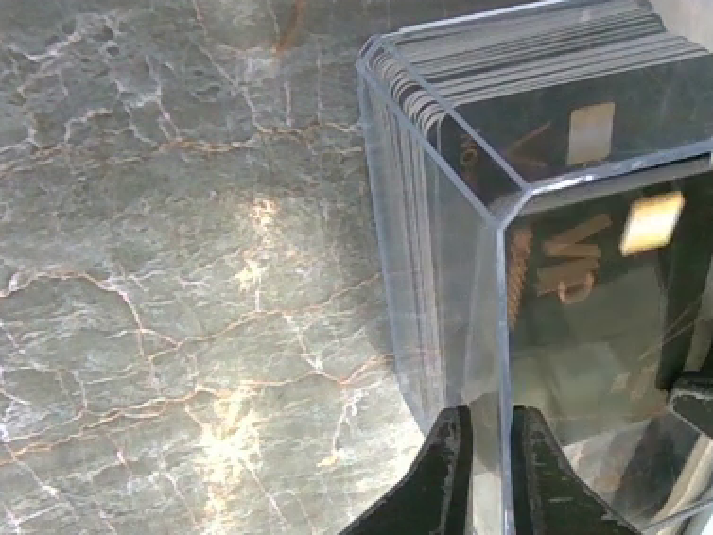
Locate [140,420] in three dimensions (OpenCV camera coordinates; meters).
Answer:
(-0.045, 0.033, 0.185)

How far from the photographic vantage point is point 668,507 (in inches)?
10.04

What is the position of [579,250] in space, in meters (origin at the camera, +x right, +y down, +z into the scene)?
(0.035, -0.003, 0.124)

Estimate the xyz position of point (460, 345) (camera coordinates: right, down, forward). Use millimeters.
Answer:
(19, 14, 144)

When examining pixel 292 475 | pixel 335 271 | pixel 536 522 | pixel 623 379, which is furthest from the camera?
pixel 292 475

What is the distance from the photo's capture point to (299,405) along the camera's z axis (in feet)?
0.647

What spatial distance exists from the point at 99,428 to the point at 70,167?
60 millimetres

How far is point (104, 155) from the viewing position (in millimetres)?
151

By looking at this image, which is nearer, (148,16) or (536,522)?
(536,522)

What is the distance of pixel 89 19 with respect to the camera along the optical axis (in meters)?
0.139

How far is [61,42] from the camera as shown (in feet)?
0.457

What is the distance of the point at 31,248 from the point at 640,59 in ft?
0.367

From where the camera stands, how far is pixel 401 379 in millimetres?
200

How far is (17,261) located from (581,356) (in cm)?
10.1

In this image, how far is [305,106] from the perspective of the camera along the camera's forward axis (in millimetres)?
157

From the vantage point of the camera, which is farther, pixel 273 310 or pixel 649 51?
pixel 273 310

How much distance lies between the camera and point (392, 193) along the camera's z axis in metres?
0.155

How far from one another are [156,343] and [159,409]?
0.018 metres

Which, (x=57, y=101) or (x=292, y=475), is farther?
(x=292, y=475)

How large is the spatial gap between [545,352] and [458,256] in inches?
1.08

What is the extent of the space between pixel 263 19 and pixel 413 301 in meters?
0.059

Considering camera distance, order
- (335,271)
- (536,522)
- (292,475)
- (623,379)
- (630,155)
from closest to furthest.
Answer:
(536,522)
(630,155)
(623,379)
(335,271)
(292,475)

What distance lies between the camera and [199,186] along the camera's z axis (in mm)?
159
